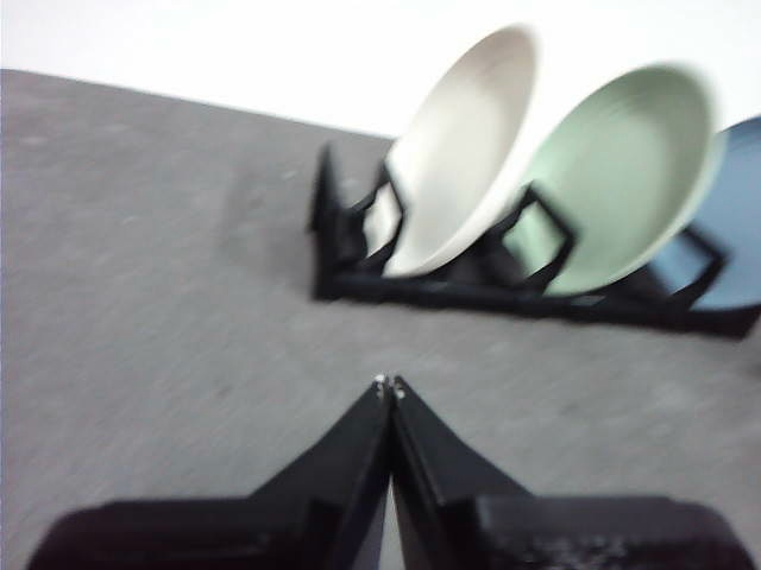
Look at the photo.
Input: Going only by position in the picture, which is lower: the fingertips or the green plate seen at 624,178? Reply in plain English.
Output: In the picture, the fingertips appear lower than the green plate seen at 624,178.
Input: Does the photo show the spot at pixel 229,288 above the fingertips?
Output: Yes.
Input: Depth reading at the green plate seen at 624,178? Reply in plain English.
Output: The distance between the lens and the green plate seen at 624,178 is 45.4 cm.
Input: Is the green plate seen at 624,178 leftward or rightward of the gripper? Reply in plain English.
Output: Relative to my fingers, the green plate seen at 624,178 is on my right.
